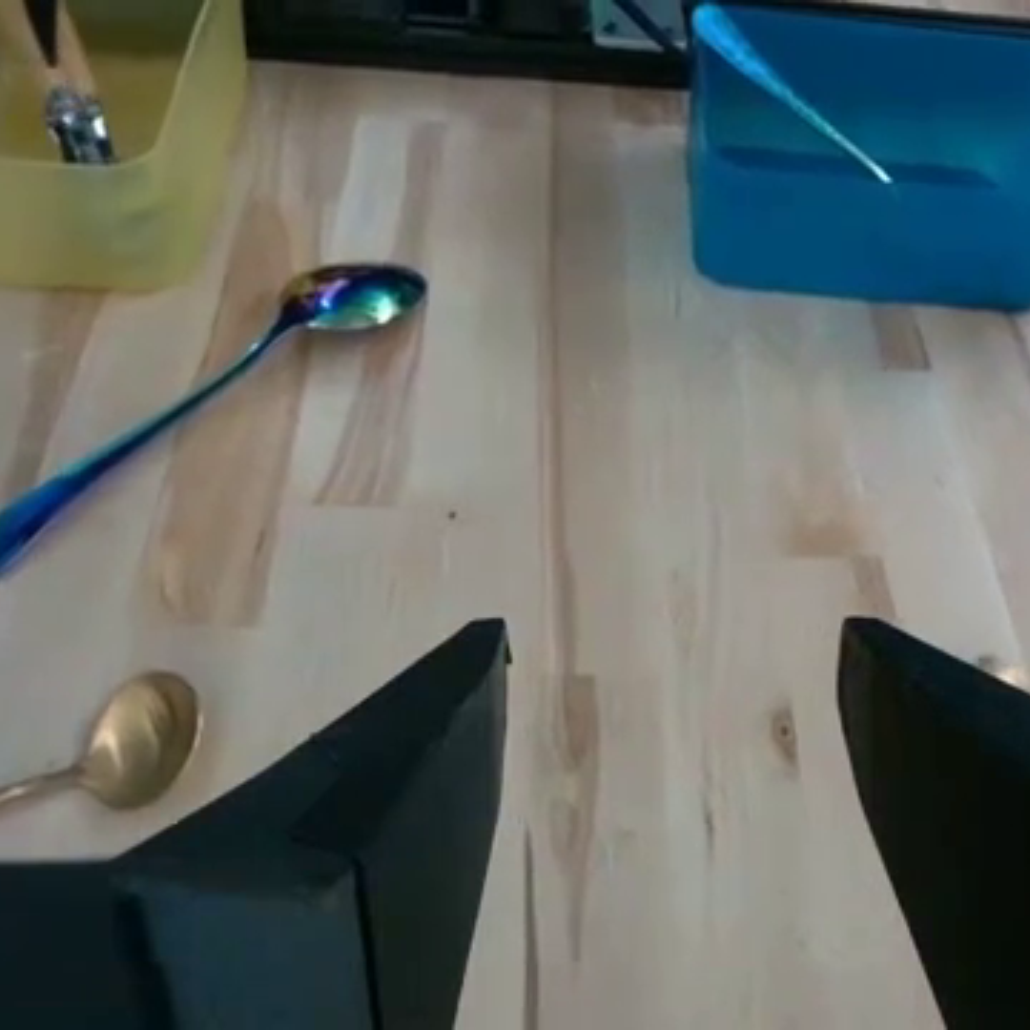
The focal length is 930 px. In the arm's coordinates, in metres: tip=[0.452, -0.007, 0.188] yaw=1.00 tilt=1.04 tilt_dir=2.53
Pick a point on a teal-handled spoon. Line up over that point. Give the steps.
Teal-handled spoon: at (341, 298)
Going straight down, the gripper lands at: (589, 994)
Error right in the picture ≈ -0.107 m
Error up in the picture ≈ 0.243 m
Picture right, in the arm's axes = (cos(yaw), sin(yaw)) = (cos(1.00), sin(1.00)) = (0.540, 0.841)
Picture up, in the arm's axes = (-sin(yaw), cos(yaw)) = (-0.841, 0.540)
Move = error right × picture right + error up × picture up = -0.107 × (0.540, 0.841) + 0.243 × (-0.841, 0.540) = (-0.262, 0.041) m
Target = tip + move = (0.452, -0.007) + (-0.262, 0.041) = (0.190, 0.034) m
Distance to move = √((-0.262)² + 0.041²) = 0.265 m
Lined up already (within 0.02 m)? 0.265 ≥ 0.02, so no
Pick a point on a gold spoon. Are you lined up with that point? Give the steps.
Gold spoon: at (144, 731)
Going straight down, the gripper lands at: (589, 994)
Error right in the picture ≈ -0.135 m
Error up in the picture ≈ 0.063 m
Picture right, in the arm's axes = (cos(yaw), sin(yaw)) = (cos(1.00), sin(1.00)) = (0.540, 0.841)
Picture up, in the arm's axes = (-sin(yaw), cos(yaw)) = (-0.841, 0.540)
Move = error right × picture right + error up × picture up = -0.135 × (0.540, 0.841) + 0.063 × (-0.841, 0.540) = (-0.126, -0.080) m
Target = tip + move = (0.452, -0.007) + (-0.126, -0.080) = (0.326, -0.087) m
Distance to move = √((-0.126)² + (-0.080)²) = 0.149 m
Lined up (within 0.02 m)? 0.149 ≥ 0.02, so no
